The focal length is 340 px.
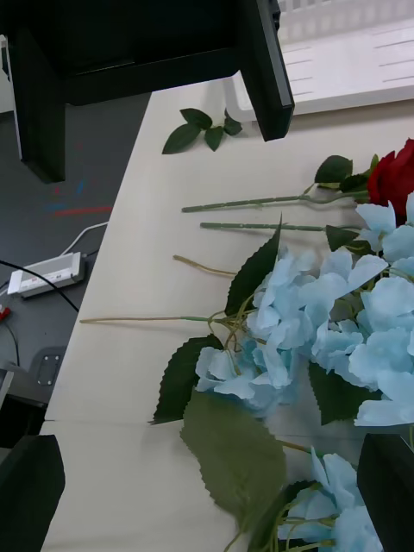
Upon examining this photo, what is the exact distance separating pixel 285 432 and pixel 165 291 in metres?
0.207

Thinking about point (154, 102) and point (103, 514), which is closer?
point (103, 514)

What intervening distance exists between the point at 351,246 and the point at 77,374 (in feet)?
1.071

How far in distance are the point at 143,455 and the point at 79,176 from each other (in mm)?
1884

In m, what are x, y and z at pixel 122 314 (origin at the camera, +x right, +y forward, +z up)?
(-0.097, 0.414, -0.045)

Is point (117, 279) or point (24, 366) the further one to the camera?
point (24, 366)

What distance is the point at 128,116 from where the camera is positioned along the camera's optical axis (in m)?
2.178

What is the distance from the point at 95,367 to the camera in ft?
1.256

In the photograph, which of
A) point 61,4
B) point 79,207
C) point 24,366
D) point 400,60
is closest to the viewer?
point 61,4

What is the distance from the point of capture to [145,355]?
1.230 feet

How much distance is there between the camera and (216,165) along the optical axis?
52.8 cm

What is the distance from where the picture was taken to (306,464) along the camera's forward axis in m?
0.279

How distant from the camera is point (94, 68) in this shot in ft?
0.512

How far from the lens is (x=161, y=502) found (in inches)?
11.47

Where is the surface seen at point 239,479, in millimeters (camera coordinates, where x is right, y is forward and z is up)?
(29, 269, -162)

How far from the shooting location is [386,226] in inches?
11.37

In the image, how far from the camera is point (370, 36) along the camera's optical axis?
0.606 m

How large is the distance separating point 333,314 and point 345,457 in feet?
0.384

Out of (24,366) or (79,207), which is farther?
(79,207)

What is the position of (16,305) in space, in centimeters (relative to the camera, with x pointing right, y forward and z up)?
(-81.6, 148.0, -12.6)

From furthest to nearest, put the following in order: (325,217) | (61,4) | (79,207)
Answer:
(79,207) > (325,217) > (61,4)

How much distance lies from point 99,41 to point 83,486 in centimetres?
34.9

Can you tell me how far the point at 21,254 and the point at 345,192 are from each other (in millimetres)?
1647
